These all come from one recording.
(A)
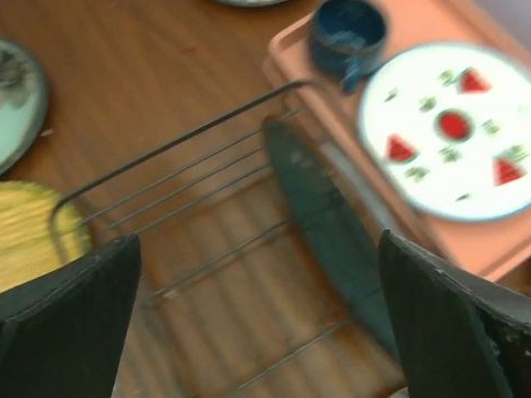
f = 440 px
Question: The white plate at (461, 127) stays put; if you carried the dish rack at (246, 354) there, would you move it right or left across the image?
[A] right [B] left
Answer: [A]

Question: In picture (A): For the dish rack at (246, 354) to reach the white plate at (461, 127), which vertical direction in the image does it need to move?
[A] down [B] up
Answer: [B]

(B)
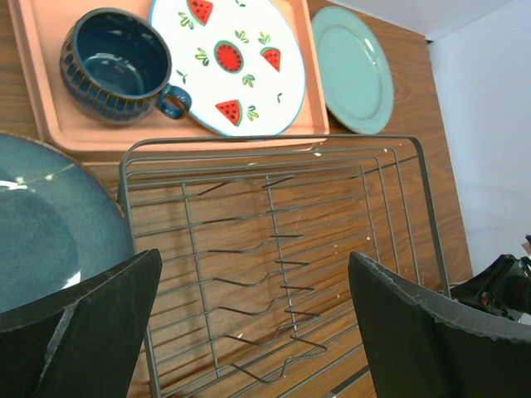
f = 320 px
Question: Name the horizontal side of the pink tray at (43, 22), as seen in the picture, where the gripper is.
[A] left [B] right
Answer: [B]

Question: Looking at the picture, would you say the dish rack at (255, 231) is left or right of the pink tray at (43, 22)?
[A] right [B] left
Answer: [A]

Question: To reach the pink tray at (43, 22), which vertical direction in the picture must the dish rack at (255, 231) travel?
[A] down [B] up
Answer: [B]

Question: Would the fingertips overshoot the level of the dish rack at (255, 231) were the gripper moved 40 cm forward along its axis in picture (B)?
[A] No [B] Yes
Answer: [B]

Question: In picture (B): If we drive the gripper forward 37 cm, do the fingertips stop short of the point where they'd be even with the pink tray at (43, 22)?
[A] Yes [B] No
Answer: [B]

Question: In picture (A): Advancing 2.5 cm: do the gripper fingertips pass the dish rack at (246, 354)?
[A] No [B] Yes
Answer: [A]

